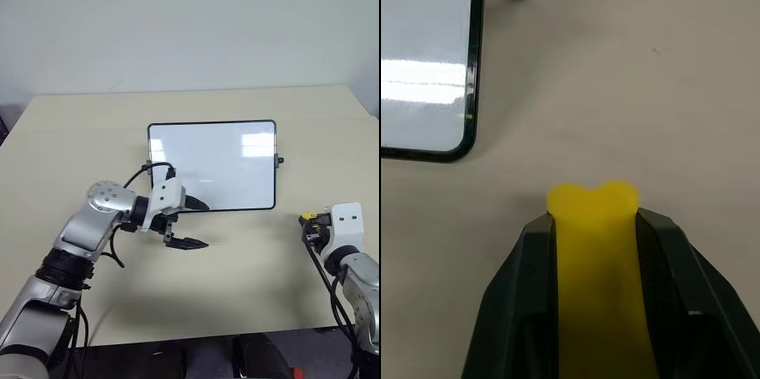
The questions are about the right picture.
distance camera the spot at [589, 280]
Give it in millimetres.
87 mm.
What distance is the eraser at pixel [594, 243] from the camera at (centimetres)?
9.1 cm.
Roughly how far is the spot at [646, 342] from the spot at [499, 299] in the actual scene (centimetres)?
4.1 cm.
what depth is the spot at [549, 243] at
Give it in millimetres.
74 mm.
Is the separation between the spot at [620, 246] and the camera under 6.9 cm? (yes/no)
No.
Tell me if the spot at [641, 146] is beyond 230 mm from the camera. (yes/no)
No.
